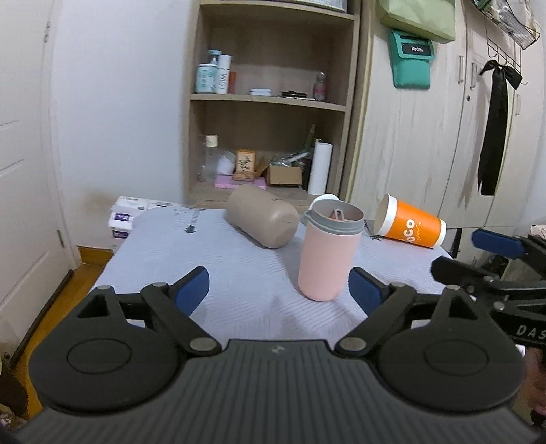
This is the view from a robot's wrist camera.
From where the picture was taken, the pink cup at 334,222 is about 247 mm away.
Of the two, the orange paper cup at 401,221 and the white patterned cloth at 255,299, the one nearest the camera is the white patterned cloth.
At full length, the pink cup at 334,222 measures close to 122 mm.
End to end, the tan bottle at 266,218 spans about 122 mm.
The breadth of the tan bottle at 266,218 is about 71 mm.
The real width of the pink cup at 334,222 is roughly 59 mm.
